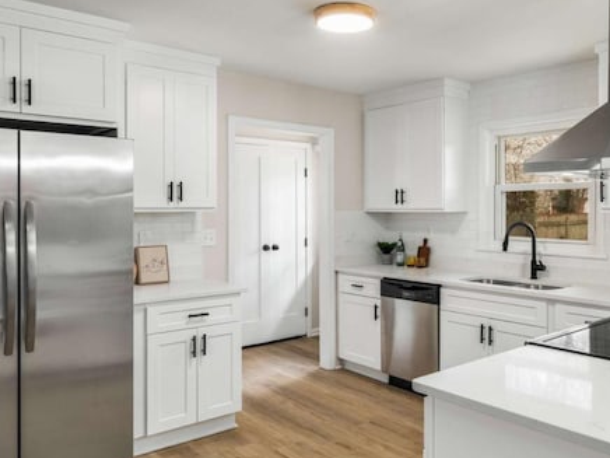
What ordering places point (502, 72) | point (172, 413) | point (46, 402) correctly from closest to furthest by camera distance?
point (46, 402)
point (172, 413)
point (502, 72)

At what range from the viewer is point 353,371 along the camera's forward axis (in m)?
4.73

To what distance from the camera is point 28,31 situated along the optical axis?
2817 mm

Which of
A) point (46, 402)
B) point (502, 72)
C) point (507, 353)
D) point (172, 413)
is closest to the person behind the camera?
point (507, 353)

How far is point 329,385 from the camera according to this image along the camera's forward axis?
4.40 metres

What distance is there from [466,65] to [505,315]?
1768 mm

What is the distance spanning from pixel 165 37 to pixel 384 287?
2.36 meters

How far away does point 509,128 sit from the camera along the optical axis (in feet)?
13.6

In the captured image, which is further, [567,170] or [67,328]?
[67,328]

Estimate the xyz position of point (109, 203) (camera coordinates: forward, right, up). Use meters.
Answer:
(2.87, -0.96, 0.13)

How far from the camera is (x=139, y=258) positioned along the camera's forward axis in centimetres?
368

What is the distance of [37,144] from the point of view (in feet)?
8.79

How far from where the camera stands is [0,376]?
2.64 meters

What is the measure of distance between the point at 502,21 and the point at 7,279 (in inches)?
109

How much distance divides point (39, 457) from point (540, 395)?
2336 millimetres

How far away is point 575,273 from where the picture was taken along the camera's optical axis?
3.73 meters

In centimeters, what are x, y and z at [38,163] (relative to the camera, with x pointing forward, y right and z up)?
(268, -122, 31)

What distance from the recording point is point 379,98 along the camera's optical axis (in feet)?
15.6

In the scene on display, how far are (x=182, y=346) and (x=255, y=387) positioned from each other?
1.26 m

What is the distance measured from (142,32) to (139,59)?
22 centimetres

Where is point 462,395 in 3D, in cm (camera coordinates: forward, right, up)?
(152, 44, -46)

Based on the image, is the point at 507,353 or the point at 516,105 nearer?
the point at 507,353

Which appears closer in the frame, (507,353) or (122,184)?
(507,353)
